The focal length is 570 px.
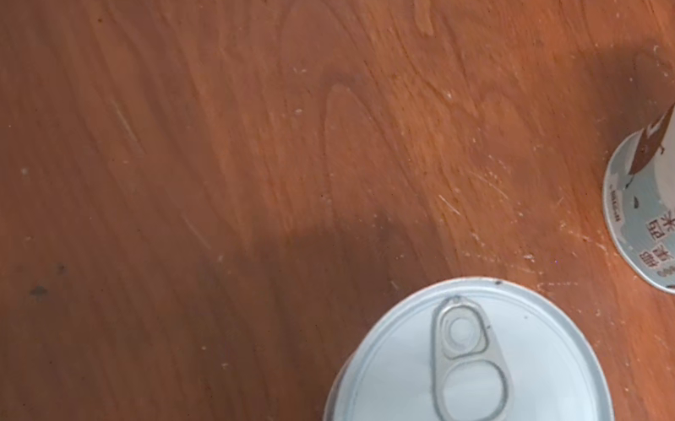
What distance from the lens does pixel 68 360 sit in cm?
20.0

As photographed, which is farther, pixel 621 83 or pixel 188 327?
pixel 621 83

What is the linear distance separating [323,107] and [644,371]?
0.533 ft

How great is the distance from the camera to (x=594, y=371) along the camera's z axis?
0.145m

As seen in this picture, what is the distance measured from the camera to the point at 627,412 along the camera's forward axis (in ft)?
0.663

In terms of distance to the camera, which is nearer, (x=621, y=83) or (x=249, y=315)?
(x=249, y=315)

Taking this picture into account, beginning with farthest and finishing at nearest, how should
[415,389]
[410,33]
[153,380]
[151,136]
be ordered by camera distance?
[410,33], [151,136], [153,380], [415,389]

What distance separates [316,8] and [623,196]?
14.2 centimetres

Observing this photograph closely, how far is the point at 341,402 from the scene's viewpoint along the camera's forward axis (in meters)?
0.140

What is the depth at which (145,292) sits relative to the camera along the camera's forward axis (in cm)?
20.7

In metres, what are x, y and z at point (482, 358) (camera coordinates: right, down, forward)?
(0.039, 0.037, 0.146)

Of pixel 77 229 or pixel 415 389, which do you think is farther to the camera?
pixel 77 229

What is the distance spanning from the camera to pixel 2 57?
8.95 inches

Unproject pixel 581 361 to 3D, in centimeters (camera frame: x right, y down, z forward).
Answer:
(6.8, 4.0, 14.6)

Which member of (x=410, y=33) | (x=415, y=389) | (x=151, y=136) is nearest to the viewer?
(x=415, y=389)

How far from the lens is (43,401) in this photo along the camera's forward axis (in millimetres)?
196

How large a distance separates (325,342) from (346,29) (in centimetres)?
11.6

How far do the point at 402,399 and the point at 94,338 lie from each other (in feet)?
0.345

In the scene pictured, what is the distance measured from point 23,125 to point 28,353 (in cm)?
6.8

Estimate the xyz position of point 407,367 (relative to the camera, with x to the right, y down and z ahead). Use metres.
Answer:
(0.019, 0.038, 0.145)

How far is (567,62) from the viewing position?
0.811ft

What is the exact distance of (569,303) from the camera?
8.42 inches

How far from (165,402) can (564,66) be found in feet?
0.655
